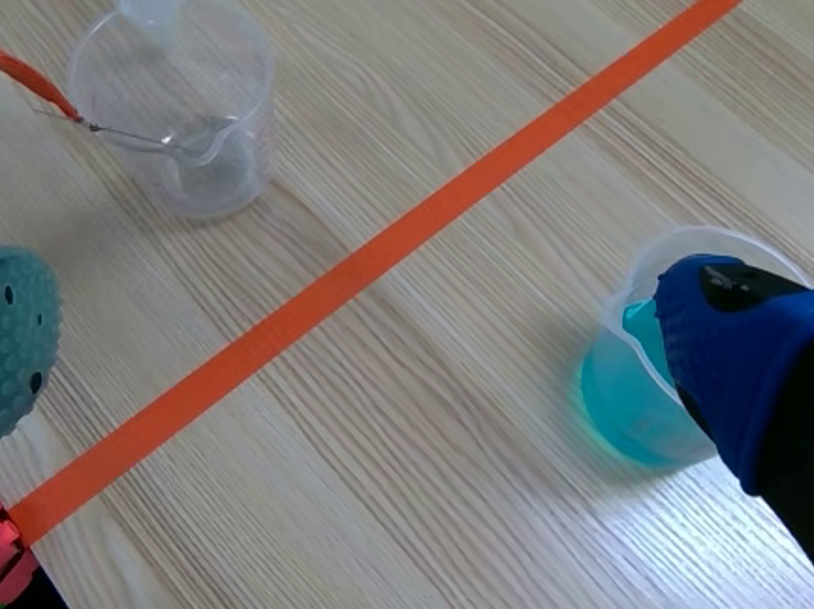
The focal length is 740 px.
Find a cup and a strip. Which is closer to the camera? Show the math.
Cup: pixel (172, 70), depth ≈ 40.2 cm
Strip: pixel (128, 444), depth ≈ 34.6 cm
Comparison: 34.6 < 40.2
Closer to the camera: strip
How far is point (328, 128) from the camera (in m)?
0.436
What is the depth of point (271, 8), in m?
0.476
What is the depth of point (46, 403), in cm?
35.2
